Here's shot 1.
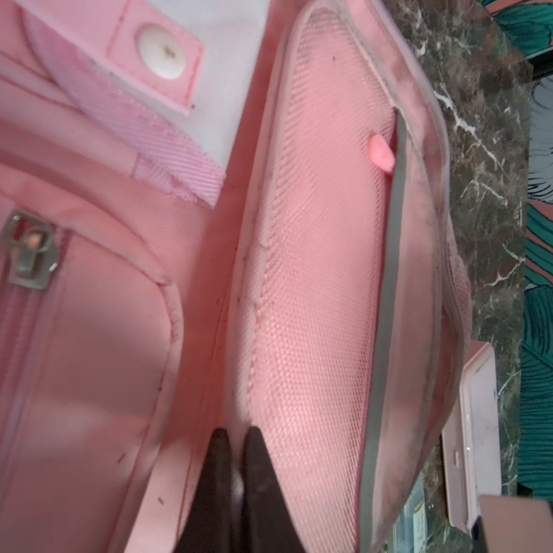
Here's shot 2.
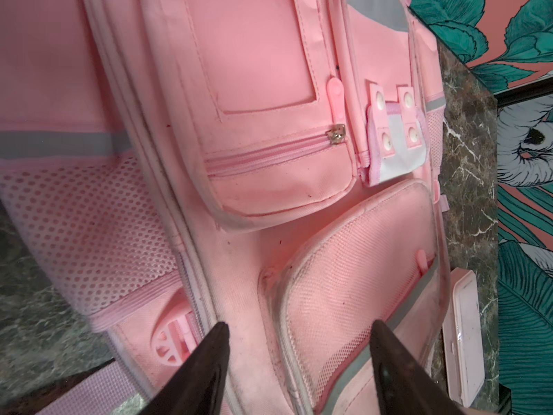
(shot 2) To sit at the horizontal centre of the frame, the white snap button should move left.
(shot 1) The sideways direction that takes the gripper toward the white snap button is left.
